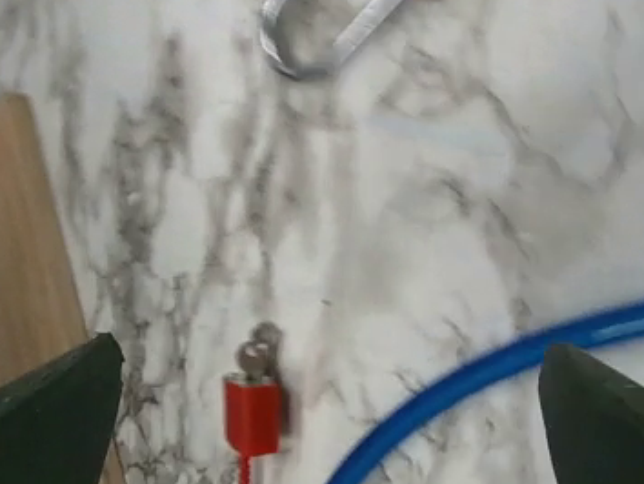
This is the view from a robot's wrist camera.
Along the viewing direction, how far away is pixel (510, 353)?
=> About 24.7 cm.
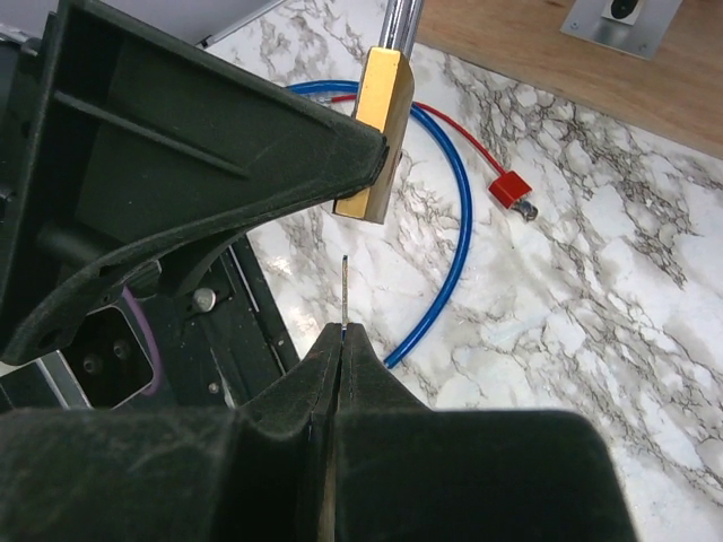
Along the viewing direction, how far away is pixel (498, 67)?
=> About 50.3 cm.
